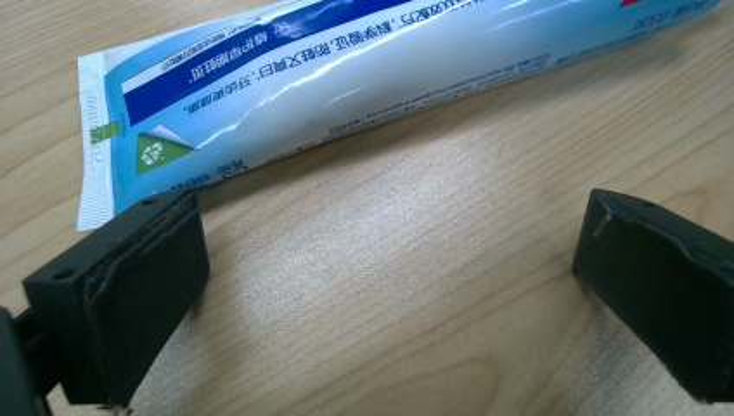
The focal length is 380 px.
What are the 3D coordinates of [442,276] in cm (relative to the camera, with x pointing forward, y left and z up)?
(9.7, -1.9, -1.8)

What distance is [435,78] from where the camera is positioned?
98 millimetres

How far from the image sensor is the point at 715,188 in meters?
0.108

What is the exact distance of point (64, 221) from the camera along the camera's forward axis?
0.100m

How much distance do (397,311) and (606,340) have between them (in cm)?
5.2

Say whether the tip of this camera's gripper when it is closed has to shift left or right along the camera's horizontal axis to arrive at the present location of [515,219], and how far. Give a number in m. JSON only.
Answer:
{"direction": "right", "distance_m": 0.031}

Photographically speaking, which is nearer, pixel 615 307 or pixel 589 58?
pixel 615 307

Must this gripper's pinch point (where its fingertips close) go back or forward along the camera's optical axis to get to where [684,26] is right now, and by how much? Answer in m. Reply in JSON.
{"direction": "forward", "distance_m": 0.021}

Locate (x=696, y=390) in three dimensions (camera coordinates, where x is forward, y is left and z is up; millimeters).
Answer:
(60, -53, -29)

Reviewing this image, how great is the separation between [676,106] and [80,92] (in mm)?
184

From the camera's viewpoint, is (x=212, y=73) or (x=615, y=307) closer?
(x=615, y=307)

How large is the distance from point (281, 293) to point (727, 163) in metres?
0.134

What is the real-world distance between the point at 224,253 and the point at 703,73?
0.162 m

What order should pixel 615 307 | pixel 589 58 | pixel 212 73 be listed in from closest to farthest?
pixel 615 307 < pixel 212 73 < pixel 589 58

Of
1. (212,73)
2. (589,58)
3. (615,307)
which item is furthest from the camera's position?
(589,58)

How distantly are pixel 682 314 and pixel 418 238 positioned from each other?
56 mm

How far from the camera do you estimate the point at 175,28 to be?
12.8 centimetres

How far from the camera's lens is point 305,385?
0.087 m

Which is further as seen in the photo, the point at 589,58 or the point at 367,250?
the point at 589,58

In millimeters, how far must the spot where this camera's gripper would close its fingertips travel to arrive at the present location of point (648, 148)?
78

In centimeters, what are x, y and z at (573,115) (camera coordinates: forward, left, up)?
(11.7, -6.5, 2.9)

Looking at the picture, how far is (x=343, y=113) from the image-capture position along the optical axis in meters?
0.097

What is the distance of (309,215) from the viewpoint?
10.3 cm

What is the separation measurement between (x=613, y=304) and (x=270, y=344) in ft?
0.249

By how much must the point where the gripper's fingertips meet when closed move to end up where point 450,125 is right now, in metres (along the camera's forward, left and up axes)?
(0.003, -0.016, 0.027)

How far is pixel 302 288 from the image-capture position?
95mm

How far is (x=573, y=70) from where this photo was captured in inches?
4.87
